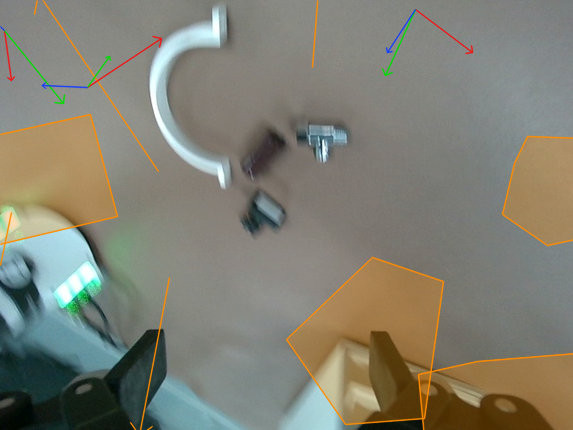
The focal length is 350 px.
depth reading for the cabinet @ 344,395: 520 mm
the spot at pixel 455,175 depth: 410 mm
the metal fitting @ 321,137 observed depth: 400 mm
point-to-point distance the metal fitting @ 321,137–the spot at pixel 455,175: 166 mm
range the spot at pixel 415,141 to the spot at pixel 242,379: 624 mm
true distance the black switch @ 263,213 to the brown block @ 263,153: 84 mm
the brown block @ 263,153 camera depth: 417 mm
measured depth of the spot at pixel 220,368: 755 mm
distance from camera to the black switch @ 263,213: 463 mm
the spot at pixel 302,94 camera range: 395 mm
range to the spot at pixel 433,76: 358 mm
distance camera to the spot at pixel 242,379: 762 mm
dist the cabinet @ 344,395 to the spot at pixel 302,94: 433 mm
